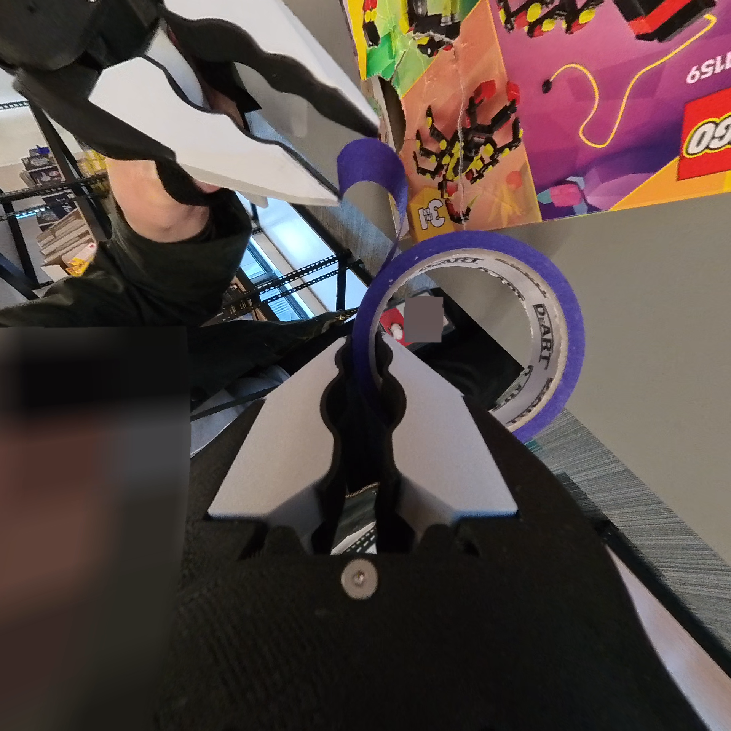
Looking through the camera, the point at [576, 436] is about 45 in away.
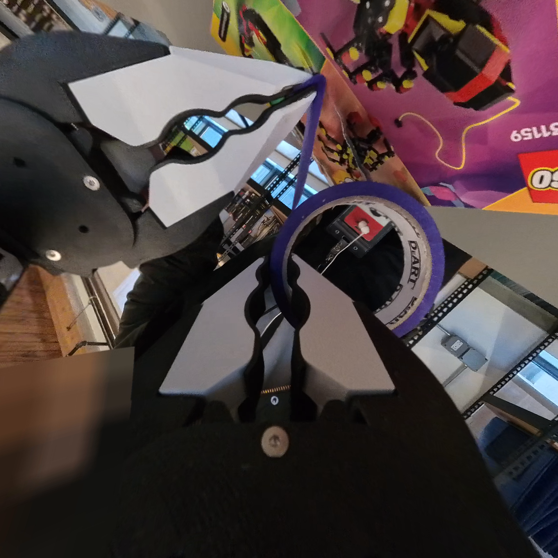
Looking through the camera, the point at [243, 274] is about 4 in away.
